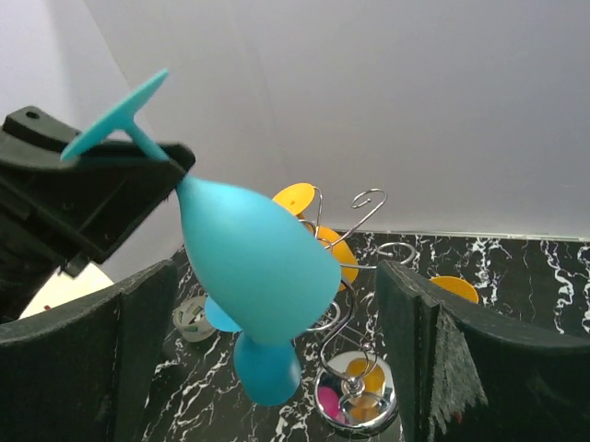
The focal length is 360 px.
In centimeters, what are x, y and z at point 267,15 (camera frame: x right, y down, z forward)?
(-5.9, -43.9, 75.4)

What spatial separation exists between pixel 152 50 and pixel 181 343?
72.4cm

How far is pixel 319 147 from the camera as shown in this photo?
900 mm

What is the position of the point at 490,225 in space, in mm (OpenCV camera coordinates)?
(449, 2, 830)

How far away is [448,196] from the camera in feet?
2.740

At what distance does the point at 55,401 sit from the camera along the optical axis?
0.226ft

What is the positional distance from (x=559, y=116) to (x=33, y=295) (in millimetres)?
820

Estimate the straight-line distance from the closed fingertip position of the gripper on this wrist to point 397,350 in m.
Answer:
0.057

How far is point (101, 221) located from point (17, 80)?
2.566 feet

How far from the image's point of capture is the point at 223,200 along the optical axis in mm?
211

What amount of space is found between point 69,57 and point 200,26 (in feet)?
1.081

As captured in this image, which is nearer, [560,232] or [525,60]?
[525,60]

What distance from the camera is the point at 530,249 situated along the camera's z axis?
75.6 centimetres

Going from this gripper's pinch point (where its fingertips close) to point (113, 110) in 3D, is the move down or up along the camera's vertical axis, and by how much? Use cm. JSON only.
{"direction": "up", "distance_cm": 7.0}

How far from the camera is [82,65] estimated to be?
88.6 cm

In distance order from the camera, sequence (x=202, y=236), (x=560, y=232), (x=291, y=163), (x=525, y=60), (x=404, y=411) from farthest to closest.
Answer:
(x=291, y=163), (x=560, y=232), (x=525, y=60), (x=202, y=236), (x=404, y=411)

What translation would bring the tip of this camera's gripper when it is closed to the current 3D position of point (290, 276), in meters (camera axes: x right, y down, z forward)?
(0.005, 0.015, 0.070)

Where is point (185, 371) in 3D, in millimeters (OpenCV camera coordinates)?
(-229, 306, 751)

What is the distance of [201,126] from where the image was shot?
1008mm

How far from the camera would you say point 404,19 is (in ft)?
2.171

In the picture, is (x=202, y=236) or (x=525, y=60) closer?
(x=202, y=236)

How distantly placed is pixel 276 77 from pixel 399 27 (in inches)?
11.44

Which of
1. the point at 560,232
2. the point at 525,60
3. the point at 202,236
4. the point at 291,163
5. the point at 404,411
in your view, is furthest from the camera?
the point at 291,163

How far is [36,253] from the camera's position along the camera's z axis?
24.4 cm

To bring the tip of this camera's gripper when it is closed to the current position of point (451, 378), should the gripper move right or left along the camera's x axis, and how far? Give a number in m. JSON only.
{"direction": "right", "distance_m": 0.043}

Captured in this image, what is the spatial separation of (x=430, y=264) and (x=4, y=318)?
74.0cm
